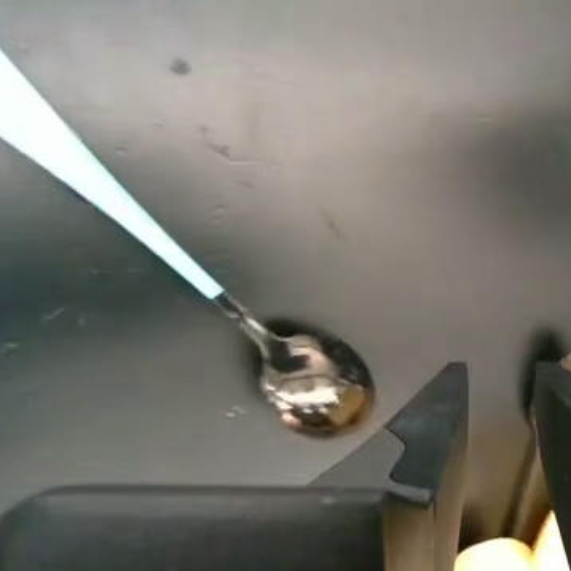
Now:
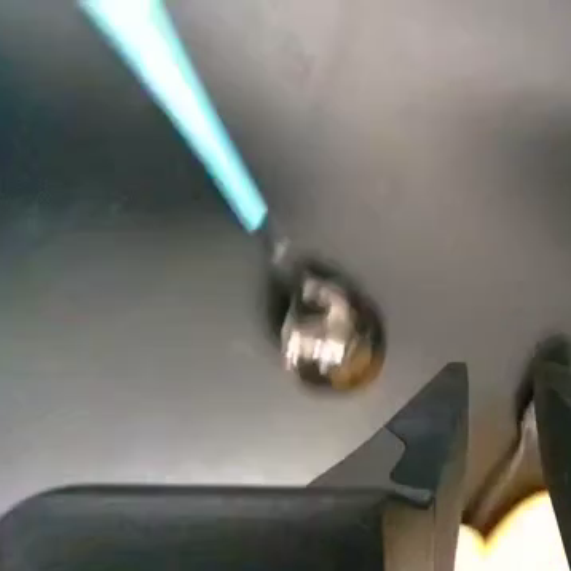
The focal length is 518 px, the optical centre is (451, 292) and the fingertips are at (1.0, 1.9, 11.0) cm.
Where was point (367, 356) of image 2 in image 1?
[360, 394]
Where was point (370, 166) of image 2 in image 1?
[310, 221]
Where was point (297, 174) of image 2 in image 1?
[243, 247]
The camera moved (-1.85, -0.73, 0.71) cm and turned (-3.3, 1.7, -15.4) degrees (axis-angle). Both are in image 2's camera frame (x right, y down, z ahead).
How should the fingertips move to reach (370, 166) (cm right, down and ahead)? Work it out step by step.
Same point in image 1: (310, 221)
Lens distortion: small
Corrected for the turn = (310, 221) rotated by (3.3, -1.7, 15.4) degrees = (320, 152)
Parallax in x = 320 - 370 = -50 px
Pixels from centre = 320 - 451 = -131 px
Depth = (focal length * move right - pixels from centre * move ahead) / parallax = (518 * (-1.85) - (-131) * 0.71) / (-50) = (-958.3 - (-93.01)) / (-50) = -865.29 / (-50) = 17.3 cm
Right of the camera = (x - centre x) * depth / focal length = (370 - 451) * 17.3 / 518 = -2.7 cm
Down from the camera = (y - centre y) * depth / focal length = (166 - 292) * 17.3 / 518 = -4.2 cm
From the fingertips = (right, down, depth) - fingertips = (-2.7, -4.2, 17.3) - (1.0, 1.9, 11.0) = (-3.7, -6.1, 6.3) cm
Between the fingers? no
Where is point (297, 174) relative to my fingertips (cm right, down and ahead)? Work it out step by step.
Same point in image 1: (243, 247)
Lens distortion: small
Corrected for the turn = (243, 247) rotated by (3.3, -1.7, 15.4) degrees = (247, 159)
Parallax in x = 247 - 297 = -50 px
Pixels from centre = 247 - 451 = -204 px
Depth = (focal length * move right - pixels from centre * move ahead) / parallax = (518 * (-1.85) - (-204) * 0.71) / (-50) = (-958.3 - (-144.84)) / (-50) = -813.46 / (-50) = 16.3 cm
Right of the camera = (x - centre x) * depth / focal length = (297 - 451) * 16.3 / 518 = -4.8 cm
Down from the camera = (y - centre y) * depth / focal length = (174 - 292) * 16.3 / 518 = -3.7 cm
From the fingertips = (right, down, depth) - fingertips = (-4.8, -3.7, 16.3) - (1.0, 1.9, 11.0) = (-5.8, -5.6, 5.3) cm
Between the fingers? no
